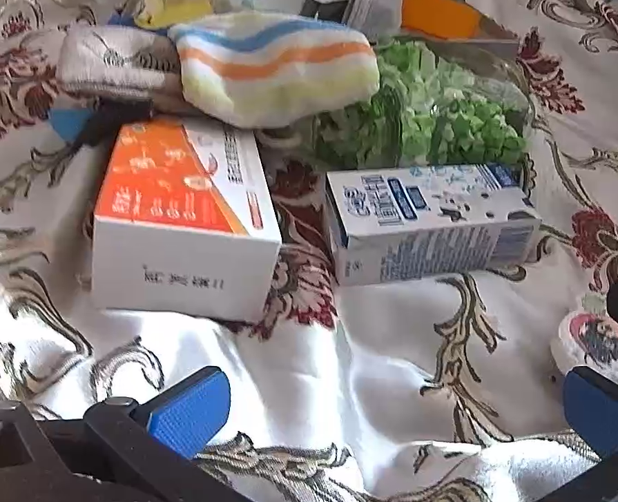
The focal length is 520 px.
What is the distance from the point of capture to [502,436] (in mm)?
190

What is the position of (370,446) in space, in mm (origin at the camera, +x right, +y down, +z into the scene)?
(22, 75, 188)

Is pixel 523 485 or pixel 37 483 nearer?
pixel 37 483

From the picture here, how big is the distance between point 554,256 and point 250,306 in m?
0.179

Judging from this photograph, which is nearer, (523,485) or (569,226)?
(523,485)

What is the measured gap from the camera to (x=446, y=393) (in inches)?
8.17

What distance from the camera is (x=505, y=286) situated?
0.256 m

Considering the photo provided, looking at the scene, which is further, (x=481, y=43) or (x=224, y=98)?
(x=481, y=43)

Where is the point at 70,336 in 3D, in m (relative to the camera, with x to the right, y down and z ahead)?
(-0.097, 0.034, 0.191)

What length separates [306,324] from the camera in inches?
8.60

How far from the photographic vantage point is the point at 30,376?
16.3 centimetres

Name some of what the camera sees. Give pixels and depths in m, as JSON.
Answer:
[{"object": "grey patterned sock", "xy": [114, 61], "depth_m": 0.267}, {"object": "striped sock", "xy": [273, 65], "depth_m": 0.289}, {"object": "orange-white box", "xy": [183, 213], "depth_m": 0.206}, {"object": "open tin", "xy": [439, 12], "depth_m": 0.447}, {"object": "blue-white carton", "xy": [431, 220], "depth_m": 0.259}]

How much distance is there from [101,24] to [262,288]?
0.459 metres

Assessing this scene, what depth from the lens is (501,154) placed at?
31.5cm

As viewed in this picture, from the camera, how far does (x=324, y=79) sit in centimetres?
27.9

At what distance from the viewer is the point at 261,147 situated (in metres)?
0.332

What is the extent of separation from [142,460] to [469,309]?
19.6 cm

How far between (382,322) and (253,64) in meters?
0.168
